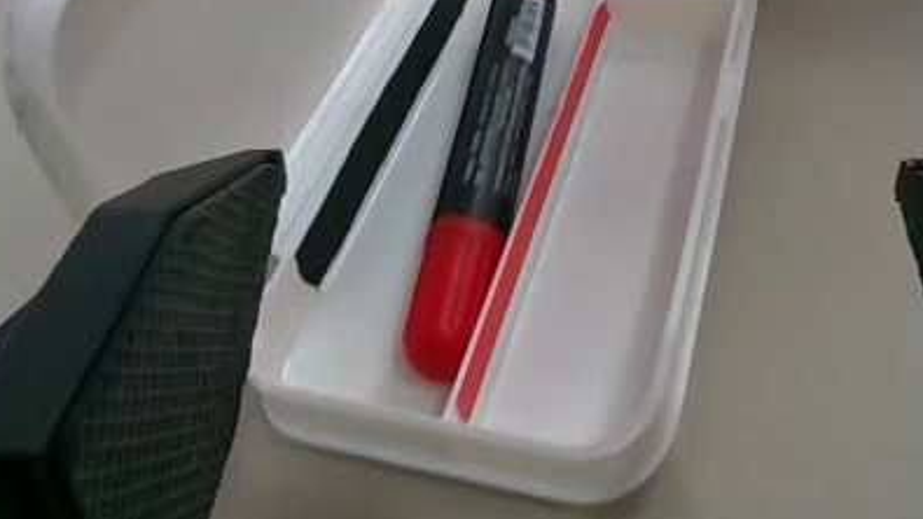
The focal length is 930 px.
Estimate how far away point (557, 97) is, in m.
0.250
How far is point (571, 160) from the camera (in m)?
0.232
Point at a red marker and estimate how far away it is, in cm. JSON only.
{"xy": [480, 176], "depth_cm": 21.6}
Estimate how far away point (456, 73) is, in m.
0.261
